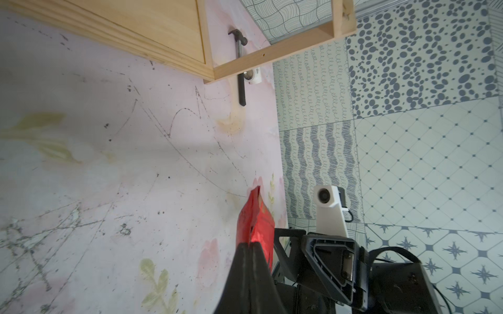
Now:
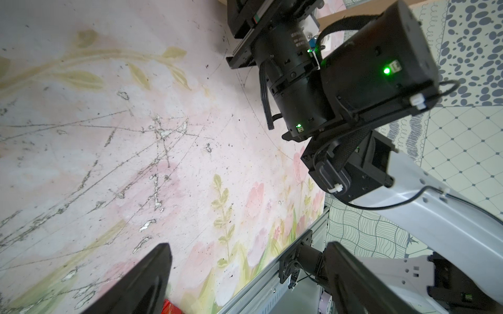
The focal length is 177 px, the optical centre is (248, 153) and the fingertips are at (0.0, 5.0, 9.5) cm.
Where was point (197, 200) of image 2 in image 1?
[116, 311]
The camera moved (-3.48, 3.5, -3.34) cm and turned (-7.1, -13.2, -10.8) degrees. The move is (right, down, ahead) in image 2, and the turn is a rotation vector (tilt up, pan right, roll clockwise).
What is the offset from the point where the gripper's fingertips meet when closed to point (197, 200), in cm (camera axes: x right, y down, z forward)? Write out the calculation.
In image 1: (116, 311)
Lens distortion: small, but non-square pixels can throw off triangulation
Depth ≈ 24.3 cm
Right of the camera ≈ -6.9 cm
Down from the camera ≈ 6.1 cm
Offset = (right, down, depth) − fingertips = (-6.9, 6.1, 24.3) − (0.0, 5.0, 9.5) = (-6.9, 1.1, 14.8) cm
Between the fingers? no
